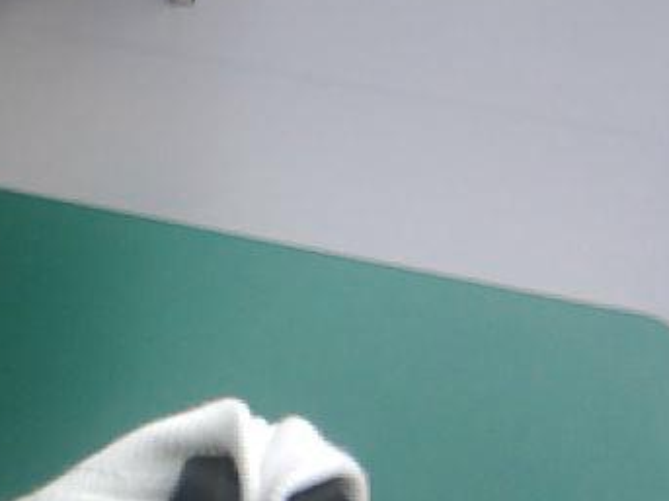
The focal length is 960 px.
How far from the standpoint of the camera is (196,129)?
2147 millimetres

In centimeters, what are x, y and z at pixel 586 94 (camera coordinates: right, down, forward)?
(63.9, -39.9, 256.0)

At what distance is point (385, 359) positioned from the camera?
75.7 centimetres

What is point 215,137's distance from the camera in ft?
7.03

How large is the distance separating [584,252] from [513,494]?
57.78 inches

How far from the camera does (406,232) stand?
2009mm

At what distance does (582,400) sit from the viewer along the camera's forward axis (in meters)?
0.76

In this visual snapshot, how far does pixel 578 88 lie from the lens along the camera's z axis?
2.57 m

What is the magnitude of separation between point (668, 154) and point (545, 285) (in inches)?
25.45

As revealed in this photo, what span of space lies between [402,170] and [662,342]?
54.16 inches

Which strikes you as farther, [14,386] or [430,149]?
[430,149]

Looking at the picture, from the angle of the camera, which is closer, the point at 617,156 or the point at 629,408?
the point at 629,408

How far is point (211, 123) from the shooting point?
2177 mm

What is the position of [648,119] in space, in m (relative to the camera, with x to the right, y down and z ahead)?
(0.780, -0.326, 2.517)

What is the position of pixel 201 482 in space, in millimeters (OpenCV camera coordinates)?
(-15, 26, 107)

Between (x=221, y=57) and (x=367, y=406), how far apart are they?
180.9cm

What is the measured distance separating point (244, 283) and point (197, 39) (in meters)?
1.76

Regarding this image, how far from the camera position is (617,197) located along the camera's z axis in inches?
88.46

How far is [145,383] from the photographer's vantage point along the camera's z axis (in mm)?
695

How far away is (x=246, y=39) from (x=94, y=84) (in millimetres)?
454
